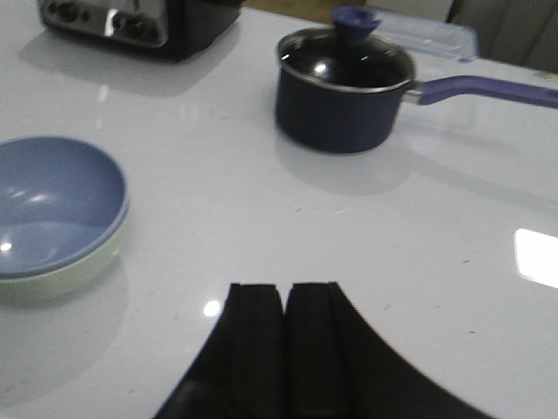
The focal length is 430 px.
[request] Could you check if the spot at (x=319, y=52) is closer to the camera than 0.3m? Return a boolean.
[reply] false
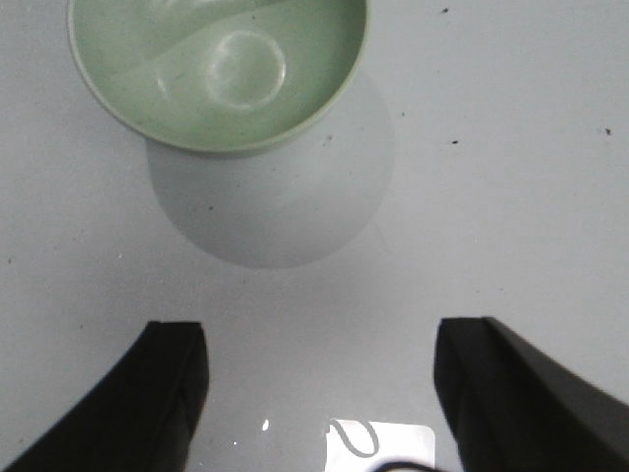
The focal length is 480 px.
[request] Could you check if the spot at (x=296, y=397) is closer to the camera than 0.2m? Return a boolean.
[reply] false
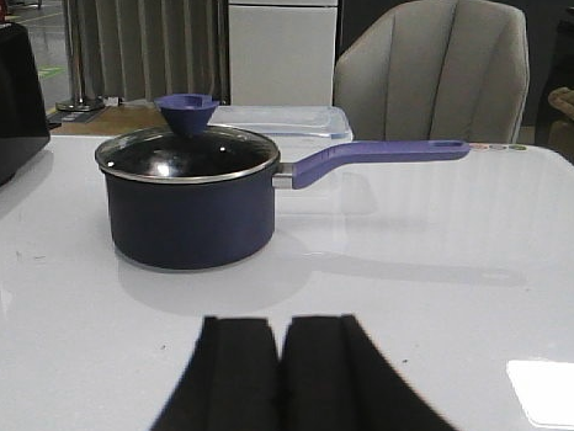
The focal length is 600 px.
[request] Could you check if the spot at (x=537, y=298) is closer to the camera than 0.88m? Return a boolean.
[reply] true
